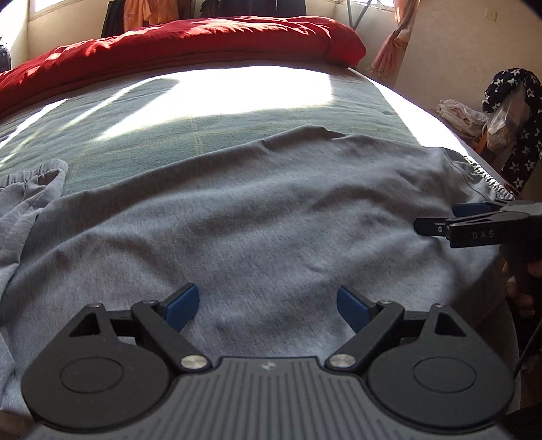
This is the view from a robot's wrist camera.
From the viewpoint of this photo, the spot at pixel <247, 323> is 14.3 centimetres away.
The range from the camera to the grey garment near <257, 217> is 20.1 centimetres.
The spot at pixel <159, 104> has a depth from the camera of 37.6 centimetres.
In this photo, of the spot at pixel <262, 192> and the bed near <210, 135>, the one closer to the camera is the spot at pixel <262, 192>.
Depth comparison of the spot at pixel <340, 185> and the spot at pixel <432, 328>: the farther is the spot at pixel <340, 185>.
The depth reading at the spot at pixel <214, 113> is 34.9 centimetres.
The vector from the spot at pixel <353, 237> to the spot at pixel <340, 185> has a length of 6.5 centimetres.
